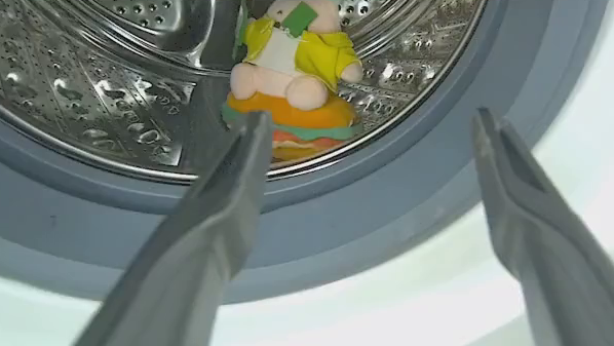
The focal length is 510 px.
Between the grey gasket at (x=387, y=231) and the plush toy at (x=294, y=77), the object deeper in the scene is the plush toy.
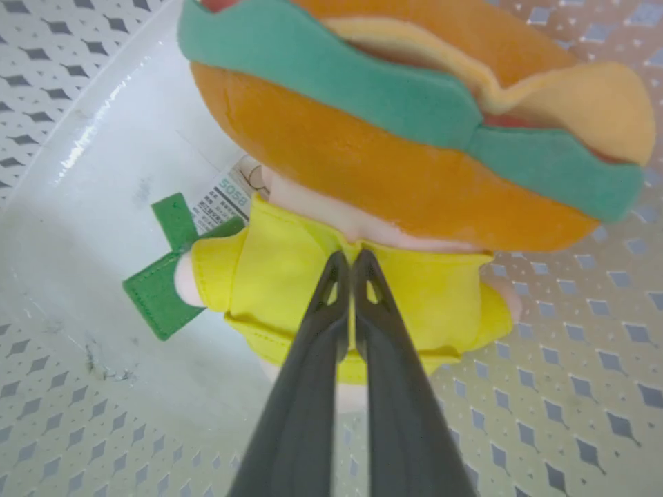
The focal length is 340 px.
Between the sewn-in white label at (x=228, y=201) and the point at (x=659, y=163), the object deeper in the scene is the sewn-in white label at (x=228, y=201).
